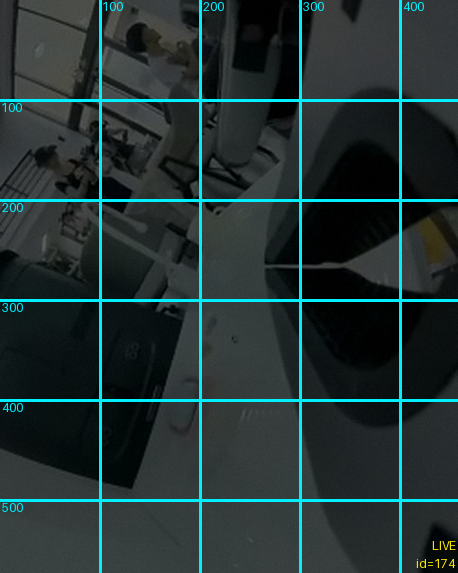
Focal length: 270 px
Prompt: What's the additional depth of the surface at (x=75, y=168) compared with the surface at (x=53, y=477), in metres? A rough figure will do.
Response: 1.5m

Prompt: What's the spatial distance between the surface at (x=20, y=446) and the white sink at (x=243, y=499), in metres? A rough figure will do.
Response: 0.5m

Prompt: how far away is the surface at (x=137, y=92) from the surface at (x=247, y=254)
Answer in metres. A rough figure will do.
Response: 5.3m

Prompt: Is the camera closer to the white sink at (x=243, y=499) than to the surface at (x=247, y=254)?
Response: yep

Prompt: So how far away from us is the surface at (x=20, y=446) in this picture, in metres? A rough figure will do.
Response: 0.5m

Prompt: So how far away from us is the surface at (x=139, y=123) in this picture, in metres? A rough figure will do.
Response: 4.8m

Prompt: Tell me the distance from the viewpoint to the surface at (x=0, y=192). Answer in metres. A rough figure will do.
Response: 4.0m

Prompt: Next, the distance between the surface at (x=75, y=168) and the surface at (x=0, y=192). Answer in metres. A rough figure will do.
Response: 4.0m

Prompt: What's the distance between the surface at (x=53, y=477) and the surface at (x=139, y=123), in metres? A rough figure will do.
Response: 6.0m

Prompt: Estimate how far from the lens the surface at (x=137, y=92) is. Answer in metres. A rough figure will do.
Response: 4.2m

